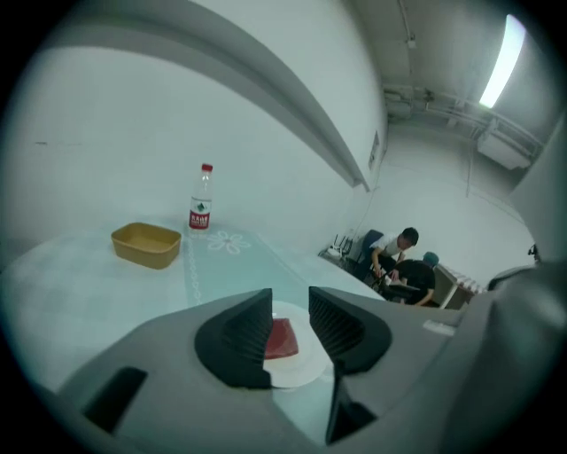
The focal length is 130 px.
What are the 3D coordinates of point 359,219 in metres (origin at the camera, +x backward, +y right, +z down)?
(-2.354, 1.389, -0.120)

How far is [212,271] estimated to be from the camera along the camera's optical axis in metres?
0.279

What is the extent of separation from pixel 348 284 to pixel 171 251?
1.670 feet

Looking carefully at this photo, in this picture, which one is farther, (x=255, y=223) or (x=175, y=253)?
(x=255, y=223)

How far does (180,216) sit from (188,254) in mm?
291

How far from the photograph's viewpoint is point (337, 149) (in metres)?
1.097

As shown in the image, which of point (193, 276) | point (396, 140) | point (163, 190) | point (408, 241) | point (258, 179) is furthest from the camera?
point (396, 140)

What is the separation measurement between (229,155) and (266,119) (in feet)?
0.920

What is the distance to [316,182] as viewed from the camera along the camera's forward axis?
1.128 metres

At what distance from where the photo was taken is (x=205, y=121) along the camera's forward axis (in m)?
0.405

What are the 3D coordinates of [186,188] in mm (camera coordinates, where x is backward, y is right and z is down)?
(-469, -411, -155)

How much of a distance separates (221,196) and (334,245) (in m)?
1.917

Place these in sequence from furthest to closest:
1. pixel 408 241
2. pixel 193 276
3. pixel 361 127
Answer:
1. pixel 408 241
2. pixel 361 127
3. pixel 193 276

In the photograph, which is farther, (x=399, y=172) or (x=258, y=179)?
(x=399, y=172)

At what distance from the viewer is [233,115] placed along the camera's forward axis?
0.471 m

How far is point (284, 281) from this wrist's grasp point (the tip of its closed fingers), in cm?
24.5

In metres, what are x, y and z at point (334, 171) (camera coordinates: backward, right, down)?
(-1.283, 0.500, -0.561)

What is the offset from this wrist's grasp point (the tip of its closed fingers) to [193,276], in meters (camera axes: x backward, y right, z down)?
(-0.135, -0.207, 0.055)

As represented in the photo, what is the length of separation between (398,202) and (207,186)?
274.5 centimetres

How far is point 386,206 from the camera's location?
2070 millimetres

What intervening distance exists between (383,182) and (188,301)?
9.511ft

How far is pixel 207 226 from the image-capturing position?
1.312 feet

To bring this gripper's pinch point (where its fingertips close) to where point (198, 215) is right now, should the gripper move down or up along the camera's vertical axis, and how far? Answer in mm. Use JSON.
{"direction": "up", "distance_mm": 83}

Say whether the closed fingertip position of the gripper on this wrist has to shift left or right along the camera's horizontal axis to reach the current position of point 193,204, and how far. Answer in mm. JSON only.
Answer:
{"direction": "left", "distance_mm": 283}

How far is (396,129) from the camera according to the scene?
5.981 feet

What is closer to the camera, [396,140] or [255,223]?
[255,223]

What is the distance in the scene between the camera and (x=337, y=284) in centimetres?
38.9
